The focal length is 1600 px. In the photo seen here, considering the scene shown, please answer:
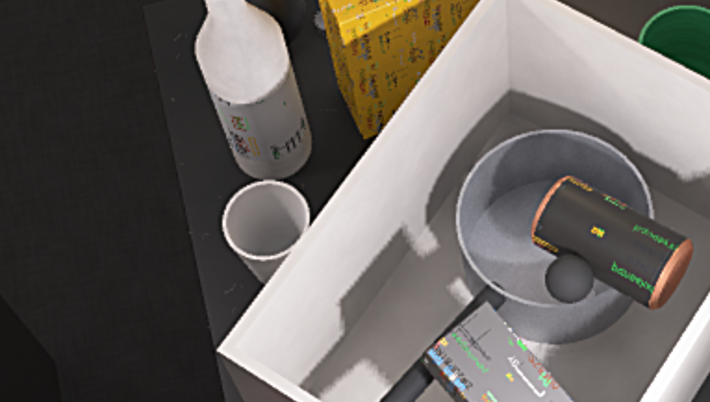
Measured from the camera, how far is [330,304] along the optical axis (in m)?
1.362

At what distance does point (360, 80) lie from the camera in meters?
1.438

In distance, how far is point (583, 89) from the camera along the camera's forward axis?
4.594 ft

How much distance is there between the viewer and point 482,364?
4.071 ft

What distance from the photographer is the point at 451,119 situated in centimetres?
138.9

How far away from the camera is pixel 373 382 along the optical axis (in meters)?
1.423

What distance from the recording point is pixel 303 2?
157.9 cm

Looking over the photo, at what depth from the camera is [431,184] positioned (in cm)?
143.2
